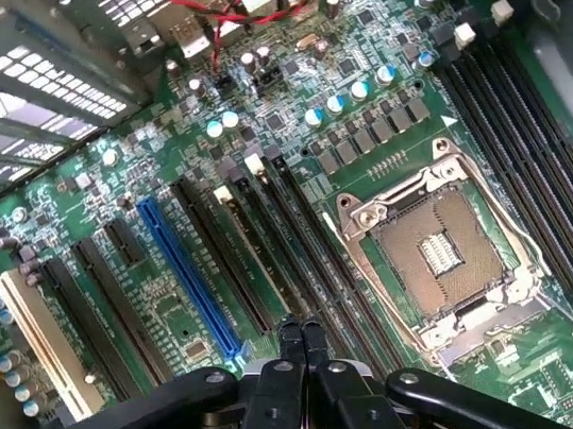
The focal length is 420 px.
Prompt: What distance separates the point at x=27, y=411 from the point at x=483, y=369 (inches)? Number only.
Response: 9.4

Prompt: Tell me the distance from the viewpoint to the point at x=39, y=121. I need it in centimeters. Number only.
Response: 17.2

